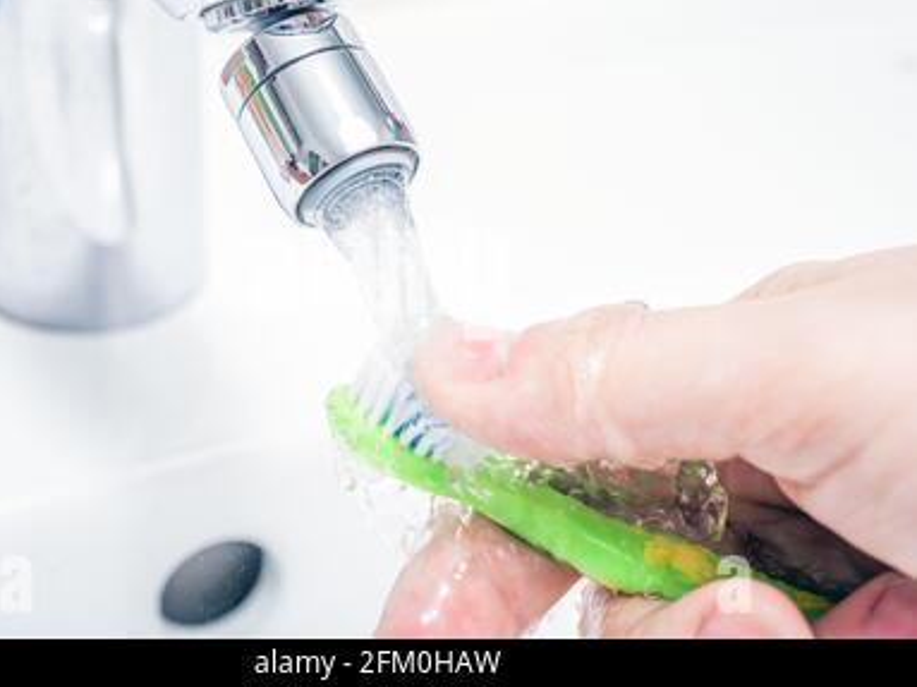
- How far is the toothbrush at <523, 494> from me, looking through this camera in cm? Just the number.
= 34.1
